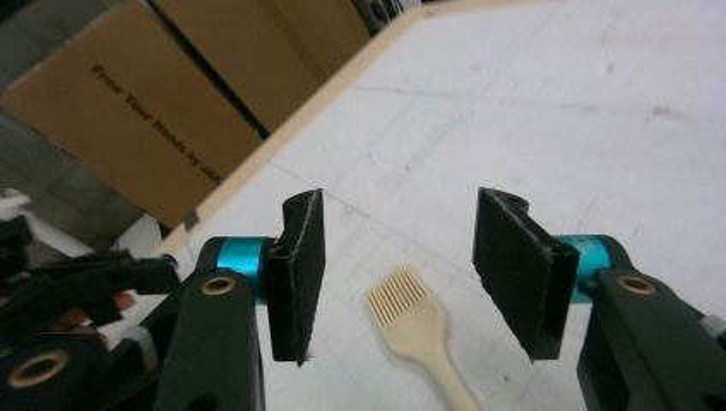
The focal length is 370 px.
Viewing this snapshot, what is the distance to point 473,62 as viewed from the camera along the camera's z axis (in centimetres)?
32.7

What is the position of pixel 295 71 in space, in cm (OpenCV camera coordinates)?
(-33.6, -65.6, 182.9)

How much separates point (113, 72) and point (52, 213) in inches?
74.01

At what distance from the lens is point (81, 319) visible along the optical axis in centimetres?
24.9

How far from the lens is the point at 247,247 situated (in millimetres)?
82

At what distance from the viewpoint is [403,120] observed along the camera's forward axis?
1.066ft

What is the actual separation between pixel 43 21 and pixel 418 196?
2.727m

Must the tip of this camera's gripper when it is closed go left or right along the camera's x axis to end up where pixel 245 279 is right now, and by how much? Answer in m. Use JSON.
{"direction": "left", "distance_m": 0.031}

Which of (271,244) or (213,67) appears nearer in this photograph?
(271,244)

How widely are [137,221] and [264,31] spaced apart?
1.974 metres

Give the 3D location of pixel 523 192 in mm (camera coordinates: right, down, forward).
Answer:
(88, -7, 206)

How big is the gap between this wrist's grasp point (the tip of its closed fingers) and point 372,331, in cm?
10.5

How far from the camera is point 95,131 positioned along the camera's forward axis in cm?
150.8

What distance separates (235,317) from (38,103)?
1.846 metres

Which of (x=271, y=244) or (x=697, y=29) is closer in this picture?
(x=271, y=244)

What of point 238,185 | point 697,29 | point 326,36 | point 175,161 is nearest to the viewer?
point 697,29

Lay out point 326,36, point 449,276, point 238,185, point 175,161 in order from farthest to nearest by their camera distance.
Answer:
point 326,36 > point 175,161 > point 238,185 > point 449,276

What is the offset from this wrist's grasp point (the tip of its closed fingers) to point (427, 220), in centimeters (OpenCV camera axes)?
(3.0, 0.3, 11.8)

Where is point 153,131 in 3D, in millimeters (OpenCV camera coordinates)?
(-917, -320, 1614)

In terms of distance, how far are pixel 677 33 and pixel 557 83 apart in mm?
67

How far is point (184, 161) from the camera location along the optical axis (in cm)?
172.2

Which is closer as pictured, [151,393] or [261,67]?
[151,393]

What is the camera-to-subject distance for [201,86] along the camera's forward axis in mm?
1650

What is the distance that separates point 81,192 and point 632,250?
137.49 inches

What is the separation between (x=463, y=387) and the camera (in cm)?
15.5

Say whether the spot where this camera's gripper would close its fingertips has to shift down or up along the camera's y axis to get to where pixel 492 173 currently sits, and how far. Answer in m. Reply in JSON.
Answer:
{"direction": "up", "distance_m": 0.025}

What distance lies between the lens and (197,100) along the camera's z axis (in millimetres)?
1662
